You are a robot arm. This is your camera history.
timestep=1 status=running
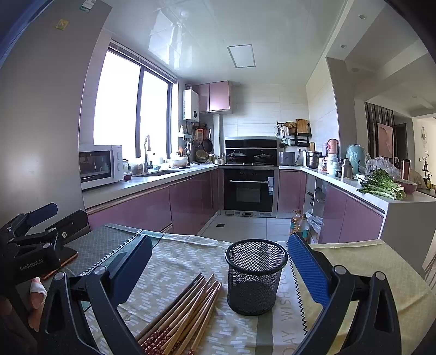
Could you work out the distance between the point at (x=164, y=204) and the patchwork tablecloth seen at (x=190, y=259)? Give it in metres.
approx 0.91 meters
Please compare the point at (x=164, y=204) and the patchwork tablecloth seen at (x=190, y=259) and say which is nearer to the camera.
The patchwork tablecloth seen at (x=190, y=259), by the look of it.
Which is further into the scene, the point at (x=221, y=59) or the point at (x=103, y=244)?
The point at (x=221, y=59), by depth.
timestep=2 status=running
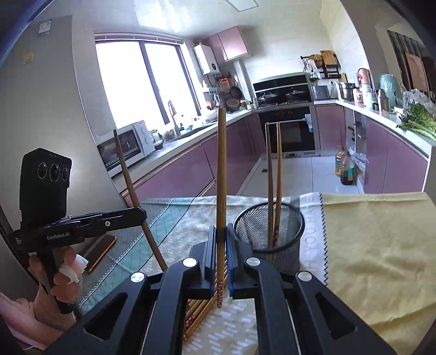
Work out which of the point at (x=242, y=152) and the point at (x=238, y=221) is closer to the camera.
The point at (x=238, y=221) is closer to the camera.
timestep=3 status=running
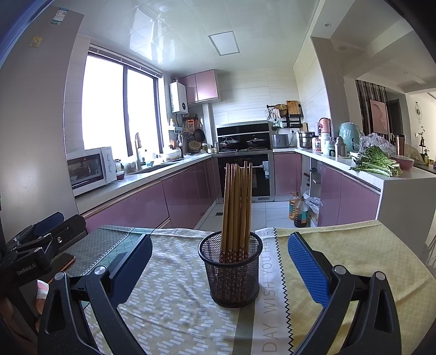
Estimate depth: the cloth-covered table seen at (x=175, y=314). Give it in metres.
Somewhere near 0.20 meters.
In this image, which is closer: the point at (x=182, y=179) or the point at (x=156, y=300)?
It's the point at (x=156, y=300).
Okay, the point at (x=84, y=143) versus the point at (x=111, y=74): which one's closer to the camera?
The point at (x=84, y=143) is the nearer one.
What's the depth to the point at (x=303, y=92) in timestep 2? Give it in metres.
1.90 meters or so.
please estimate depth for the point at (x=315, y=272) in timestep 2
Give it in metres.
It's about 0.20 meters away.
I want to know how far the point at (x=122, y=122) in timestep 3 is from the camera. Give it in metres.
I'd say 1.59 meters.
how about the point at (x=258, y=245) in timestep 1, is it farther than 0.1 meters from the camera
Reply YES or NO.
YES
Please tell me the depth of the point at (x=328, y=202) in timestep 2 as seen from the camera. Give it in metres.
It's about 0.30 meters away.
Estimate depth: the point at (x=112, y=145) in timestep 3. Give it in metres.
Maybe 1.47 meters.
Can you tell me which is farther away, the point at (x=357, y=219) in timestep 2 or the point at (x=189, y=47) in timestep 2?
It would be the point at (x=189, y=47) in timestep 2.
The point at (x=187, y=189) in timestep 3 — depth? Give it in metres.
1.72 meters, roughly.
